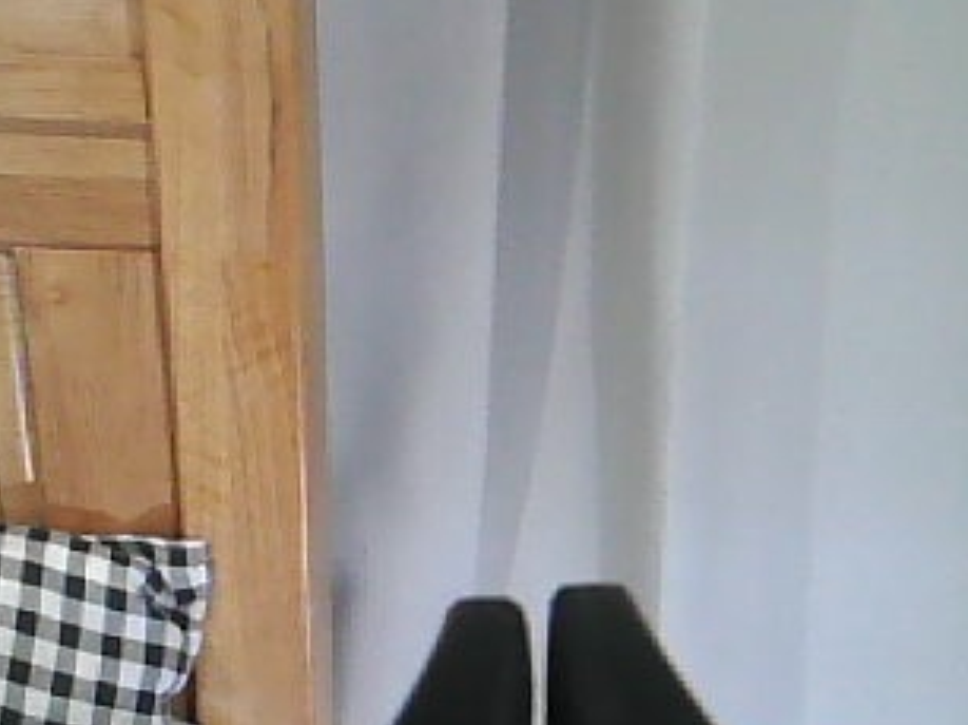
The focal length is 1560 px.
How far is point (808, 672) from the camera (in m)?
0.959
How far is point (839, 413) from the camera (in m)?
0.889
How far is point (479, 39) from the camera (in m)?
0.820
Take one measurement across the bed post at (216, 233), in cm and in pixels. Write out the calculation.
Physical size ≈ 6.6 cm
Edges: (161, 235), (316, 230)
Apparent size = √((316 - 161)² + (235 - 230)²) = 155 px
